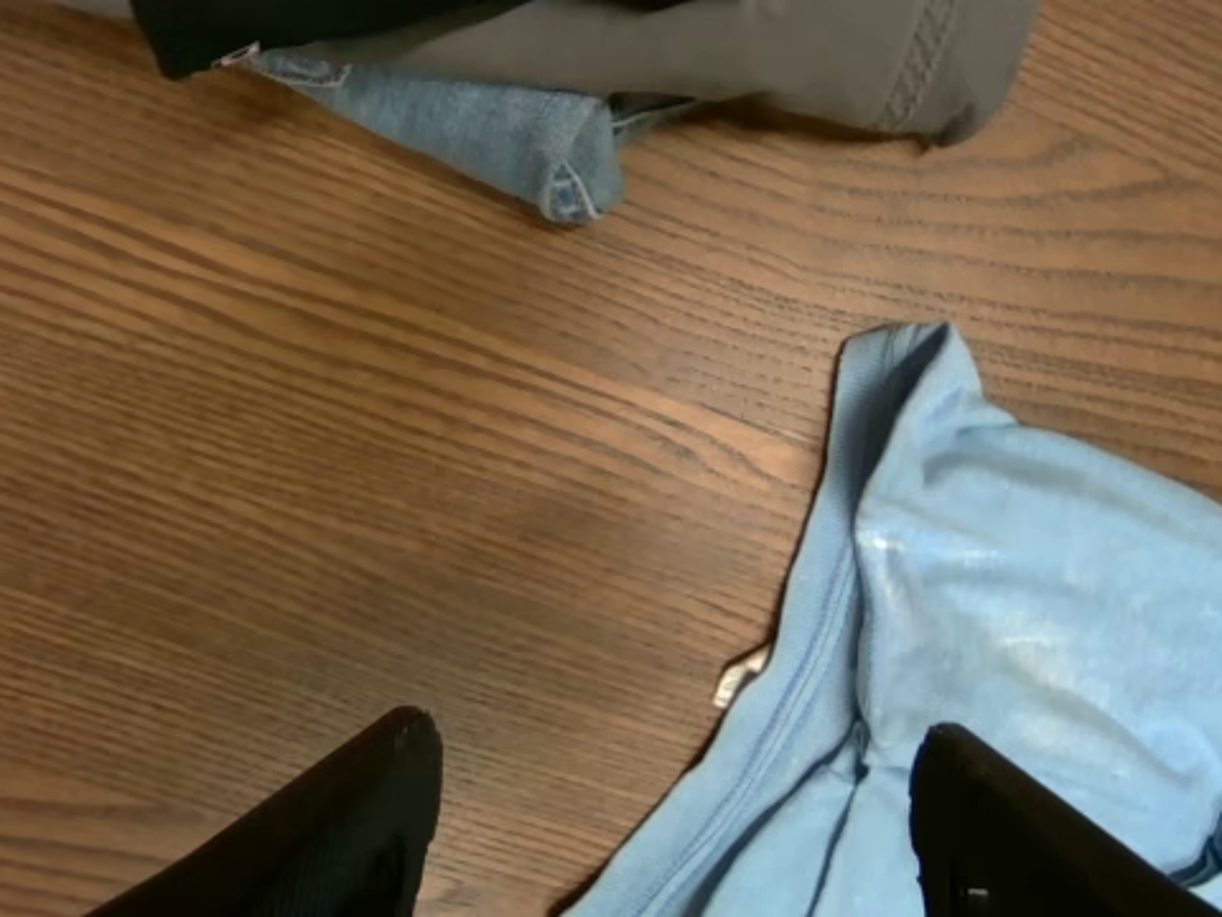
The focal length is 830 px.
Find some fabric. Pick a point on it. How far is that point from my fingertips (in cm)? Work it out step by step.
Where the fingertips would meet: at (675, 753), depth ≈ 9.5 cm
Fabric: at (879, 64), depth ≈ 20.9 cm
Forward = object depth - fingertip depth = 20.9 - 9.5 = 11.4 cm
Right of the fingertips ≈ 5.1 cm
Down from the fingertips ≈ -13.4 cm
Distance = √(forward² + right² + down²) = √(11.4² + 5.1² + (-13.4)²) = 18.3 cm
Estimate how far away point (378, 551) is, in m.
0.243
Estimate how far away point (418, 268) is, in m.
0.239
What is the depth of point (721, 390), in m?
0.252
